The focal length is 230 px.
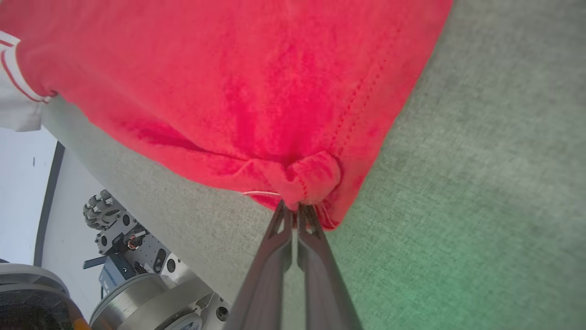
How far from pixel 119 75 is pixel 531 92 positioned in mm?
234

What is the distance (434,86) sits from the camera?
87mm

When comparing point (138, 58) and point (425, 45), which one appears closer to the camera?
point (425, 45)

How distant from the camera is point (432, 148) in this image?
92 mm

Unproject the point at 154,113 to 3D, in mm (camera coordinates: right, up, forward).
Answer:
(-96, 35, 157)

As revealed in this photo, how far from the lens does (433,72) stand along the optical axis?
0.087m

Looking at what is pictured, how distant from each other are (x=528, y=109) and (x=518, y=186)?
0.028 meters

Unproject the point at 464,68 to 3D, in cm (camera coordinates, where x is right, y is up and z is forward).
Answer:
(6.5, 3.6, 8.3)

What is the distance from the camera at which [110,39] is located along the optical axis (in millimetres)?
162

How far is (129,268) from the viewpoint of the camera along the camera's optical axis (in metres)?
0.531

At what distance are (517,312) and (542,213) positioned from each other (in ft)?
0.124

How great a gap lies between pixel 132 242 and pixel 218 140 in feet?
1.870

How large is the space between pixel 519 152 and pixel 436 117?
0.099ft

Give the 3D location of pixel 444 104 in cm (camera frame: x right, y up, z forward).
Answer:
(6.0, 2.4, 8.7)

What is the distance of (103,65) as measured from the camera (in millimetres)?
168

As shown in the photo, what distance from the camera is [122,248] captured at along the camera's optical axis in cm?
54.5

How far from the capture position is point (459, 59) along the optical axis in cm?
8.3

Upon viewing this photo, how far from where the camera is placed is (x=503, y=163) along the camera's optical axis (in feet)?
0.262

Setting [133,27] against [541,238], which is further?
[133,27]

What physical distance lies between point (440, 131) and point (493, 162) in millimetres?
21

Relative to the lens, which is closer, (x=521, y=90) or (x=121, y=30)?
(x=521, y=90)
